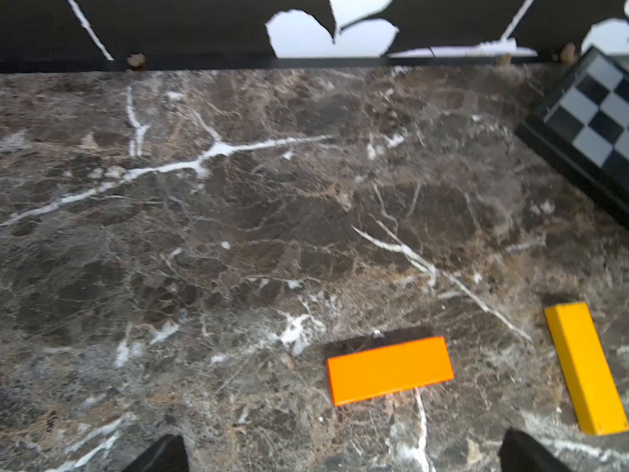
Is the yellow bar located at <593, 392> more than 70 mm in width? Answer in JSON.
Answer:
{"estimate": false}
